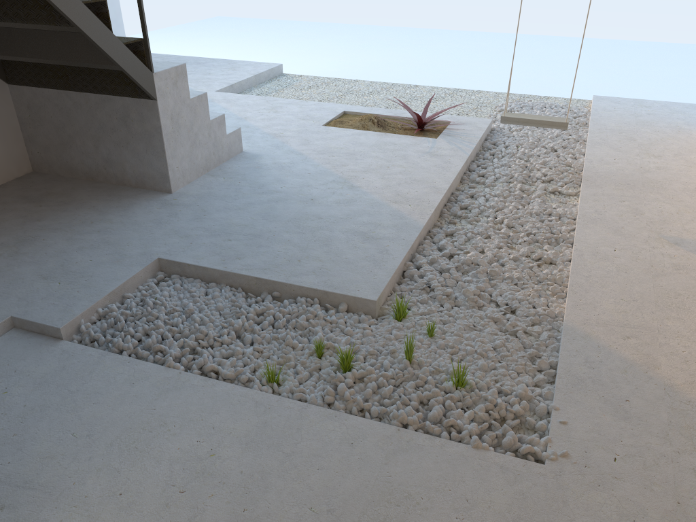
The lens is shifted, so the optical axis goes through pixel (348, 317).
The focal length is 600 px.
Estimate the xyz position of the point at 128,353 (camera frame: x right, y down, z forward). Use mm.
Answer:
(-932, 153, 2543)

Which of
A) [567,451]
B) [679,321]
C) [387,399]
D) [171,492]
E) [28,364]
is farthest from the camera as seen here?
[679,321]

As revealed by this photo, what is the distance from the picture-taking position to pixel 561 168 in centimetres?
456

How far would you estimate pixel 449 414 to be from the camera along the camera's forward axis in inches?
88.3

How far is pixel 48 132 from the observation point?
13.0 feet

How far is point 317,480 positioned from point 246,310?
1.09 metres

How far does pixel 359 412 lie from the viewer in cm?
228

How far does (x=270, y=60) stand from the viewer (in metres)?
11.7

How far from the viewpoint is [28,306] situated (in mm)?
2715

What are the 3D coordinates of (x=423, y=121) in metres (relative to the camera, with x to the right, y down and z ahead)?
(0.64, -1.68, 5.13)

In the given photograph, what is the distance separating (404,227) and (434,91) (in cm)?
399

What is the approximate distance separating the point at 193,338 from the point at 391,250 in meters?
1.17

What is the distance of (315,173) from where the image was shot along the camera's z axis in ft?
13.8

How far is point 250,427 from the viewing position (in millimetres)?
2156

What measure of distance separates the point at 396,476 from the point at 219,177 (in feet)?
9.26

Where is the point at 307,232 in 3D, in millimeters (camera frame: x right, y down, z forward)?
(-228, -479, 3387)

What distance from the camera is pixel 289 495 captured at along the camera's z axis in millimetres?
1897

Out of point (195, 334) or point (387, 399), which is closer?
point (387, 399)

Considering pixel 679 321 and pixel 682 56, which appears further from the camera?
pixel 682 56

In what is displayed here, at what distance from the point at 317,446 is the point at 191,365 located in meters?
0.74

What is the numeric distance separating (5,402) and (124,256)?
3.57 feet

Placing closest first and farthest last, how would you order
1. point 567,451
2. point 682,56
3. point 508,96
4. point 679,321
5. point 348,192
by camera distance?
point 567,451 < point 679,321 < point 348,192 < point 508,96 < point 682,56

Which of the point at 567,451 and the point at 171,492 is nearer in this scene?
the point at 171,492
